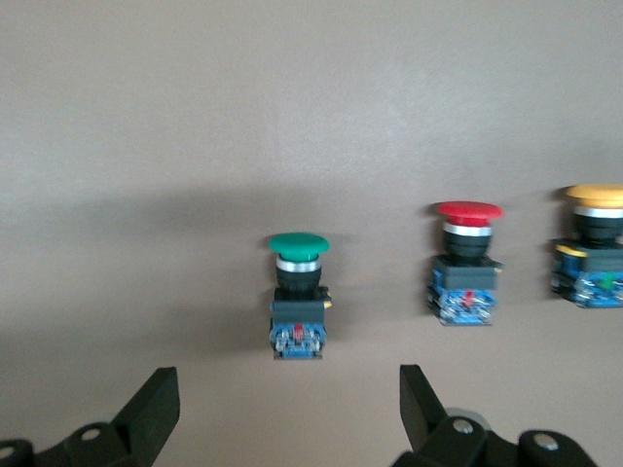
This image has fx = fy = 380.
The 3D distance between the yellow-capped push button at pixel column 595, row 244 and the red-capped push button at pixel column 468, row 263 comes to 8.3 cm.
The z-distance from the camera to the spot at pixel column 586, row 311 is 27.0 cm.
In this image, the depth of the yellow-capped push button at pixel column 595, row 244 is roughly 23.8 cm.
The z-distance from the camera to the red-capped push button at pixel column 468, row 263 is 23.6 cm.
The spot at pixel column 478, row 97 sits 24.1 cm from the camera.
Judging by eye, the spot at pixel column 108, row 182 is 24.6 cm from the camera.
